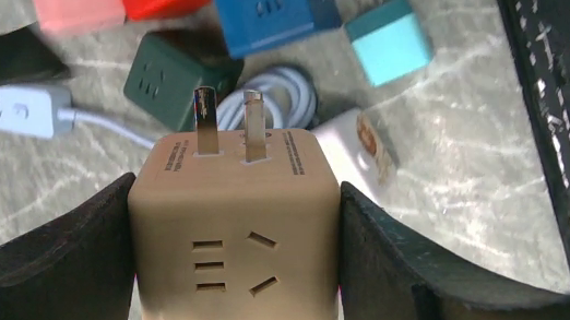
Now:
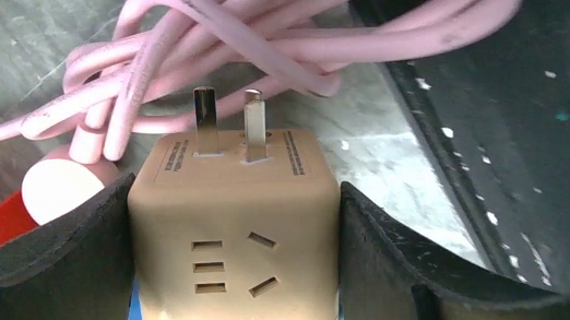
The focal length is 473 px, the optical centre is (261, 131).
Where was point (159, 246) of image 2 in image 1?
moved
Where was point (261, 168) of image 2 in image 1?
moved
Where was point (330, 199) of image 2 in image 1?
moved
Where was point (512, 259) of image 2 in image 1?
out of view
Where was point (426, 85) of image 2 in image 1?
out of view
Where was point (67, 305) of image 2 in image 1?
on the gripper
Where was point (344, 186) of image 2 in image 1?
on the gripper
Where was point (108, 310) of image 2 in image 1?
on the gripper
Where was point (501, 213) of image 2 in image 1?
out of view
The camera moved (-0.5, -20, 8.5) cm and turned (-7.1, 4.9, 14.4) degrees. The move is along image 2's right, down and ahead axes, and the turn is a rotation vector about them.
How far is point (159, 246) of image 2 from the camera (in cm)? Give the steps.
Same point in image 1: it moved, so can't triangulate
Depth ≈ 12.3 cm
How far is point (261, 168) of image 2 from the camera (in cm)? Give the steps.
Same point in image 1: it moved, so can't triangulate
Depth ≈ 13.2 cm
